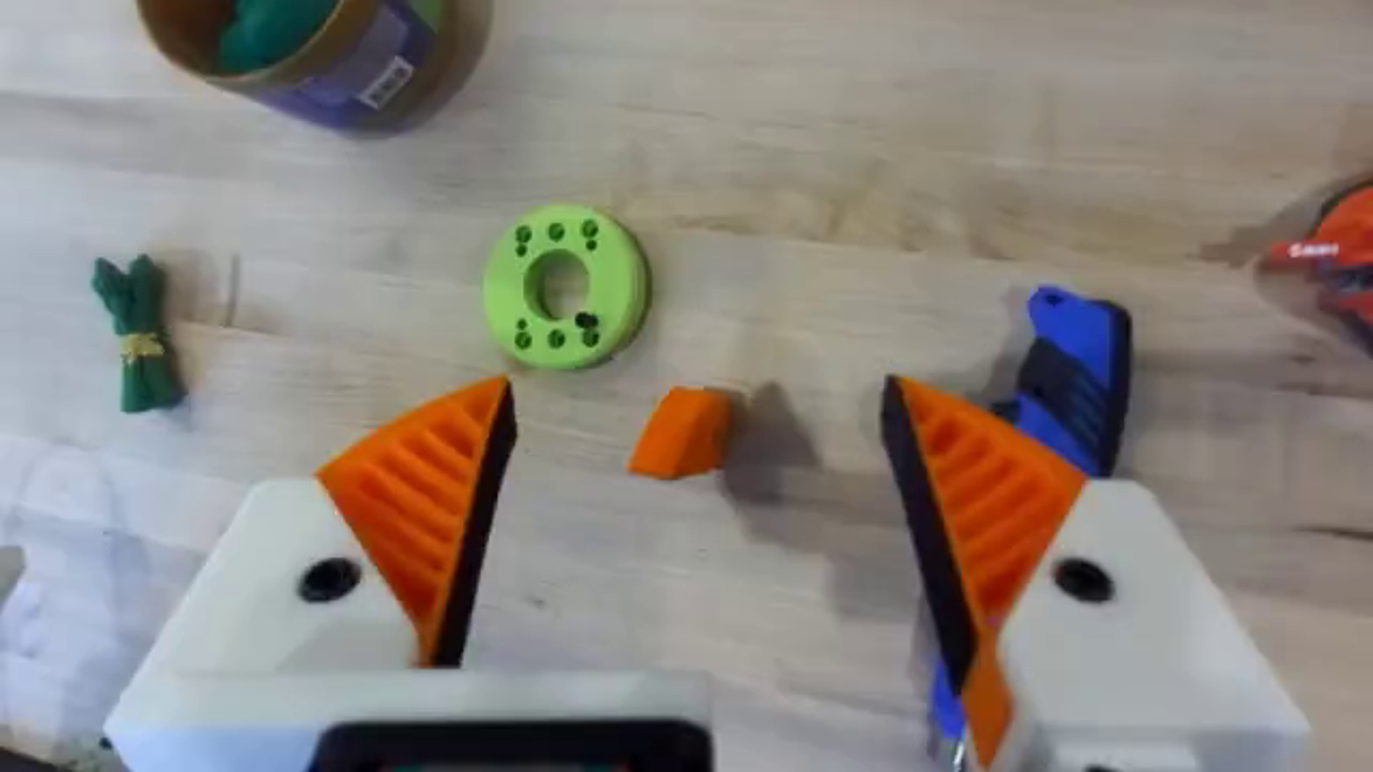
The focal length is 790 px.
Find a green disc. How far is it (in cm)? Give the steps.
Pixel: (560, 232)
Edges: (483, 287), (646, 287)
Apparent span = 646 - 483 = 163 px
Real span ~ 9.0 cm
Depth = focal length * real span / apparent span = 790 * 9.0 / 163 = 43.6 cm
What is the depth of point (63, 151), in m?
0.528
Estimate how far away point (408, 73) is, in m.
0.432
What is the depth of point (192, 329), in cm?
49.3
